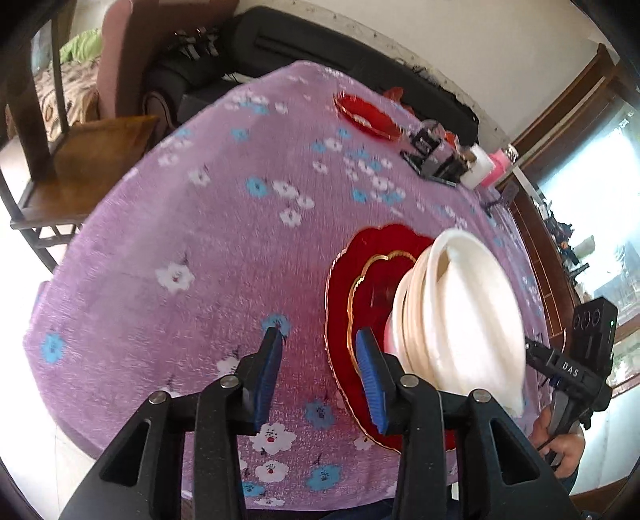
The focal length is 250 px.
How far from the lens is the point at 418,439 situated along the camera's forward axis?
0.05 m

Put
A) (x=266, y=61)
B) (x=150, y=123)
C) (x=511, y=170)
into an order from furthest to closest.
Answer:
1. (x=511, y=170)
2. (x=266, y=61)
3. (x=150, y=123)

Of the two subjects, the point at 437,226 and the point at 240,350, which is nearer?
the point at 240,350

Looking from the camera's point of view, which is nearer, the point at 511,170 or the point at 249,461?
the point at 249,461

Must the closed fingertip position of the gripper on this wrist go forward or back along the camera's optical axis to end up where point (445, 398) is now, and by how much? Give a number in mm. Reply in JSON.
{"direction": "back", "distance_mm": 60}

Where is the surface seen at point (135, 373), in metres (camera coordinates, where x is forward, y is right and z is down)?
(0.105, -0.109, 0.062)

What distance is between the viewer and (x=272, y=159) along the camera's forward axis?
0.824 ft

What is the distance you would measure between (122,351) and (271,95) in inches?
15.42

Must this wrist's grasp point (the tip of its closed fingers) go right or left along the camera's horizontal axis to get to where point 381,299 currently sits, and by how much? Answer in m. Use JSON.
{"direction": "right", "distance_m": 0.052}

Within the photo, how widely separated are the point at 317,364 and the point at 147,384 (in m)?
0.12

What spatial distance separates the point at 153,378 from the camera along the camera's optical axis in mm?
110

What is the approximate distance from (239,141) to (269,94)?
0.16m

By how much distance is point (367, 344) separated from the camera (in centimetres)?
10.0

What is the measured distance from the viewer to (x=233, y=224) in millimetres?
189

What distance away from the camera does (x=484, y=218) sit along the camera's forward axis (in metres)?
0.50

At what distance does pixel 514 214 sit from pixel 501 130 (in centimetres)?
87.8

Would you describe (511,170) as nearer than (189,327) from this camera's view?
No

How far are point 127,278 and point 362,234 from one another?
0.18 m

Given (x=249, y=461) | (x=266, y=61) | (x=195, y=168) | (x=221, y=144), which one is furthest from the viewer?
(x=266, y=61)

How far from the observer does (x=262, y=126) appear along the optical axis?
269 mm

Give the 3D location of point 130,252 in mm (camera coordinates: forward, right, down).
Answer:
(136, -133, -12)

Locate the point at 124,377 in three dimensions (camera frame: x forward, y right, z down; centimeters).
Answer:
(10.1, -11.6, 6.4)

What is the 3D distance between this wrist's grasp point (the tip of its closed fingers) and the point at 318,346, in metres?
0.05

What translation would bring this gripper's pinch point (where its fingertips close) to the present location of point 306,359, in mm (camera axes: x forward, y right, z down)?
(36, -9, 29)

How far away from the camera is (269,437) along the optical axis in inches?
4.87

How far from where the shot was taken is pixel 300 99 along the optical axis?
361mm

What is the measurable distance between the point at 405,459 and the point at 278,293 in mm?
150
